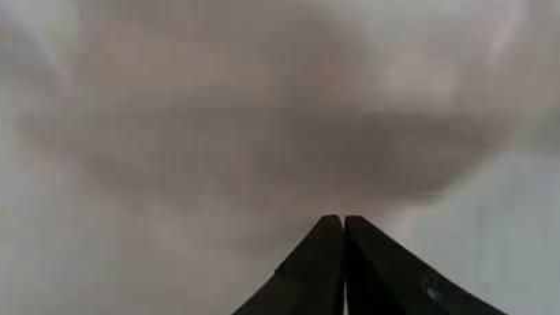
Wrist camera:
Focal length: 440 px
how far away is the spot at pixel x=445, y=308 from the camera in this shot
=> 0.06 m
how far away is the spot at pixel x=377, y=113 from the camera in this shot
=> 0.16 m
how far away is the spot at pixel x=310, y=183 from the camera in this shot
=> 0.14 m
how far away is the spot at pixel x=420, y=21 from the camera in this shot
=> 0.19 m
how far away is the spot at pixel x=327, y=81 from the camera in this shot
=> 0.17 m
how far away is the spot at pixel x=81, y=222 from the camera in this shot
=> 0.13 m
